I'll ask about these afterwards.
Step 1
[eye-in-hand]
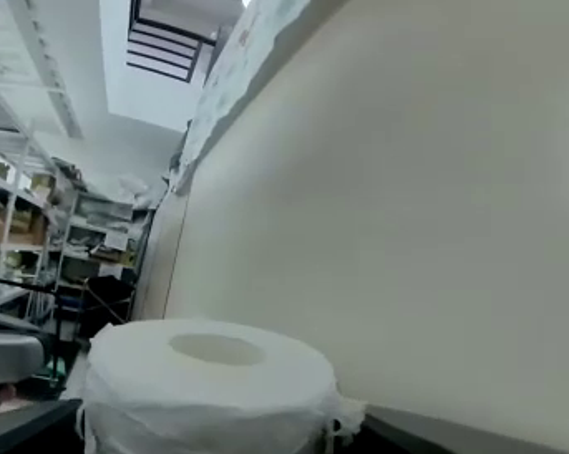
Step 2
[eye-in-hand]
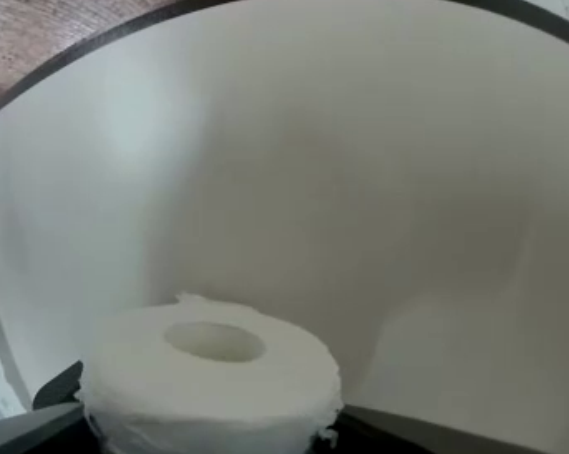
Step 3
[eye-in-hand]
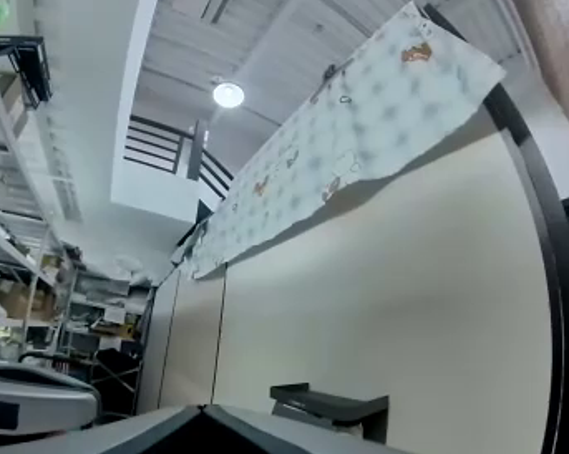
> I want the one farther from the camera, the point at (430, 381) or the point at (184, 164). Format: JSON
{"value": "point at (184, 164)"}
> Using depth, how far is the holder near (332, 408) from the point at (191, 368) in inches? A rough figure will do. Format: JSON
{"value_in": 37}
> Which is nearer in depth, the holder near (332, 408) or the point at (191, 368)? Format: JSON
{"value": "holder near (332, 408)"}
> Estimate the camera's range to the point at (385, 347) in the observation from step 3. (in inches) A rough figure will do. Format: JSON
{"value_in": 15}
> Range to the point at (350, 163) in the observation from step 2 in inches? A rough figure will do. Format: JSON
{"value_in": 5}
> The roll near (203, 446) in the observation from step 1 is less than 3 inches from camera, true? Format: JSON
{"value": true}
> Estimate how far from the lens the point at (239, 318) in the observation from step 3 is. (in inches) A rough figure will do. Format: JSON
{"value_in": 31}
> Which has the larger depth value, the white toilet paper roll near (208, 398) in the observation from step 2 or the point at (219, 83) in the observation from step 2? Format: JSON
{"value": "point at (219, 83) in the observation from step 2"}
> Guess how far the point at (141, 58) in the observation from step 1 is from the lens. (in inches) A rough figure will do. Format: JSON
{"value_in": 100}
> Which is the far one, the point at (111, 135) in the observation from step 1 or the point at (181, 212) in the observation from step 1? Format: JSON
{"value": "point at (111, 135) in the observation from step 1"}
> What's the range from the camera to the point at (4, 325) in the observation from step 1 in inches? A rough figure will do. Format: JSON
{"value_in": 3}
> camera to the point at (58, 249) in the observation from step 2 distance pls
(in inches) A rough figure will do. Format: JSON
{"value_in": 7}
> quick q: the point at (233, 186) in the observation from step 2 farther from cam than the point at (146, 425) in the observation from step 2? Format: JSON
{"value": true}
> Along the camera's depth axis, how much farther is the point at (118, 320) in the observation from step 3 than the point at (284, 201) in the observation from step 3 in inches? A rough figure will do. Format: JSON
{"value_in": 80}
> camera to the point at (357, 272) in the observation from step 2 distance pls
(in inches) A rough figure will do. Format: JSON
{"value_in": 5}
